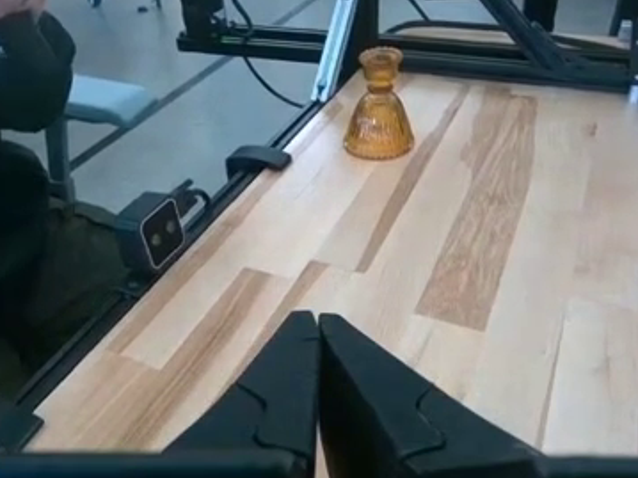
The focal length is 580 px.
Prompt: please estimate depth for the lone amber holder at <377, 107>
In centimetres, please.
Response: 55.6 cm

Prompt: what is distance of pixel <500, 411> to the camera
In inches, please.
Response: 13.1 in

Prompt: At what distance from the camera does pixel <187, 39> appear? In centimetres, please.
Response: 82.3 cm

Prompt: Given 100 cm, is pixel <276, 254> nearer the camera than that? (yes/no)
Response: yes

